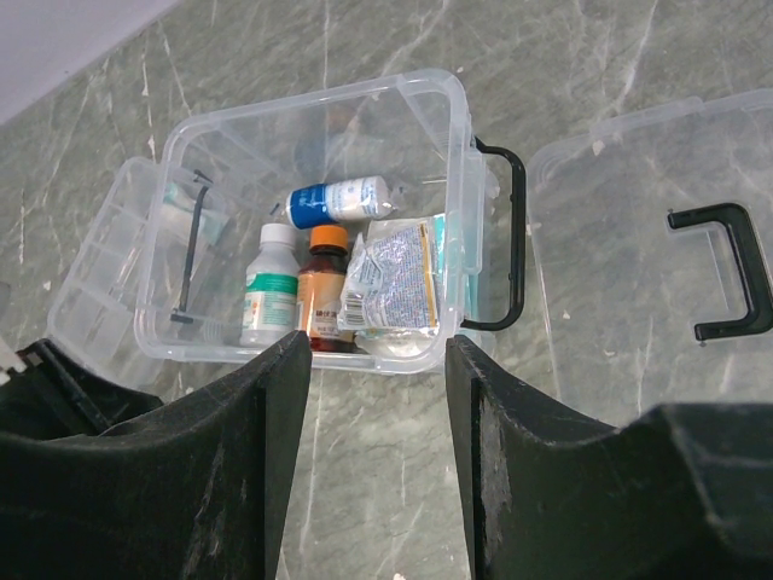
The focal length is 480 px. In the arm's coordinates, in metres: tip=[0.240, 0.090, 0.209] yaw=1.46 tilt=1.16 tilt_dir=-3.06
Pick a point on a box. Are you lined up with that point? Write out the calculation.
Box: at (458, 158)
Spot straight below the gripper: (509, 372)
Gap right in the picture ~ 0.002 m
Gap up in the picture ~ 0.102 m
Picture right, in the arm's axes = (cos(yaw), sin(yaw)) = (cos(1.46), sin(1.46)) = (0.111, 0.994)
Picture up, in the arm's axes = (-sin(yaw), cos(yaw)) = (-0.994, 0.111)
Move = gap right * picture right + gap up * picture up = 0.002 * (0.111, 0.994) + 0.102 * (-0.994, 0.111) = (-0.101, 0.013) m
Goal = tip + move = (0.240, 0.090) + (-0.101, 0.013) = (0.139, 0.103) m
Length of the move = sqrt((-0.101)**2 + 0.013**2) = 0.102 m
Lined up (within 0.02 m)? 0.102 >= 0.02, so no
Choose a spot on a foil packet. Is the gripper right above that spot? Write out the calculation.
Foil packet: at (393, 278)
Spot straight below the gripper: (509, 372)
Gap right in the picture ~ -0.066 m
Gap up in the picture ~ 0.062 m
Picture right, in the arm's axes = (cos(yaw), sin(yaw)) = (cos(1.46), sin(1.46)) = (0.111, 0.994)
Picture up, in the arm's axes = (-sin(yaw), cos(yaw)) = (-0.994, 0.111)
Move = gap right * picture right + gap up * picture up = -0.066 * (0.111, 0.994) + 0.062 * (-0.994, 0.111) = (-0.069, -0.059) m
Goal = tip + move = (0.240, 0.090) + (-0.069, -0.059) = (0.171, 0.031) m
Length of the move = sqrt((-0.069)**2 + (-0.059)**2) = 0.091 m
Lined up (within 0.02 m)? 0.091 >= 0.02, so no
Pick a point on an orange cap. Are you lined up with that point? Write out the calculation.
Orange cap: at (327, 237)
Spot straight below the gripper: (509, 372)
Gap right in the picture ~ -0.125 m
Gap up in the picture ~ 0.103 m
Picture right, in the arm's axes = (cos(yaw), sin(yaw)) = (cos(1.46), sin(1.46)) = (0.111, 0.994)
Picture up, in the arm's axes = (-sin(yaw), cos(yaw)) = (-0.994, 0.111)
Move = gap right * picture right + gap up * picture up = -0.125 * (0.111, 0.994) + 0.103 * (-0.994, 0.111) = (-0.116, -0.113) m
Goal = tip + move = (0.240, 0.090) + (-0.116, -0.113) = (0.124, -0.023) m
Length of the move = sqrt((-0.116)**2 + (-0.113)**2) = 0.162 m
Lined up (within 0.02 m)? 0.162 >= 0.02, so no
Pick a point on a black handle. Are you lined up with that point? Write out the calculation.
Black handle: at (753, 272)
Spot straight below the gripper: (509, 372)
Gap right in the picture ~ 0.144 m
Gap up in the picture ~ 0.051 m
Picture right, in the arm's axes = (cos(yaw), sin(yaw)) = (cos(1.46), sin(1.46)) = (0.111, 0.994)
Picture up, in the arm's axes = (-sin(yaw), cos(yaw)) = (-0.994, 0.111)
Move = gap right * picture right + gap up * picture up = 0.144 * (0.111, 0.994) + 0.051 * (-0.994, 0.111) = (-0.035, 0.149) m
Goal = tip + move = (0.240, 0.090) + (-0.035, 0.149) = (0.205, 0.239) m
Length of the move = sqrt((-0.035)**2 + 0.149**2) = 0.153 m
Lined up (within 0.02 m)? 0.153 >= 0.02, so no
